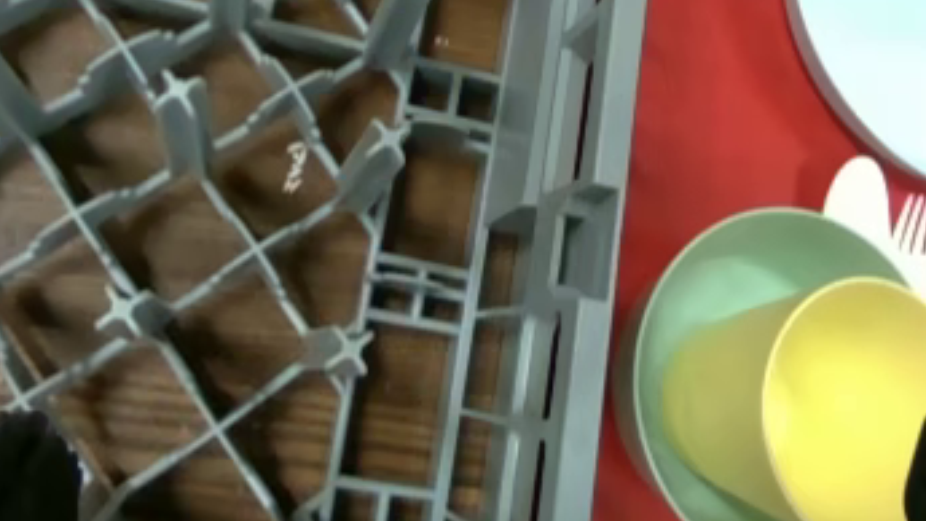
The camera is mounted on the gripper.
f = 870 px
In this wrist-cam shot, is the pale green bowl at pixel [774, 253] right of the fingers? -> yes
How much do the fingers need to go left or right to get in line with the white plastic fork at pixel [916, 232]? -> 7.0 inches to the right
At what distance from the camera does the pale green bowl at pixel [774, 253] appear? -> 12.2 inches
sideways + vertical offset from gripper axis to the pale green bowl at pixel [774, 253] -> 4.0 inches to the right, 3.9 inches down
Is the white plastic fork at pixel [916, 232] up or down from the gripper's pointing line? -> down
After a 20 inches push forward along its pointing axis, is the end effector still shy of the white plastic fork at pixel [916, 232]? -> no
